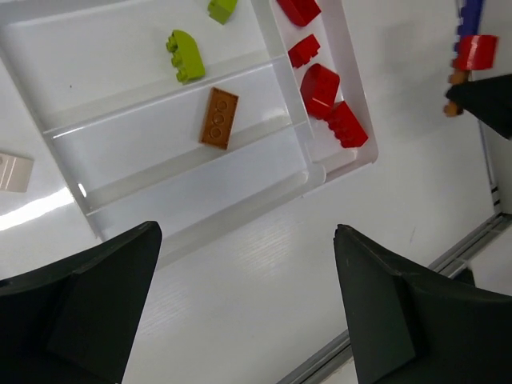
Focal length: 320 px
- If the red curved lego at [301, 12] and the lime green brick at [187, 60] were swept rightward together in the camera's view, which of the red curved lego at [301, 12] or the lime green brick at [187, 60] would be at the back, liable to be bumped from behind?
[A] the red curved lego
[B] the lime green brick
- [B]
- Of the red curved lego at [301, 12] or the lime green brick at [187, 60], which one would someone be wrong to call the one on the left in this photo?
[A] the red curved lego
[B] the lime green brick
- [A]
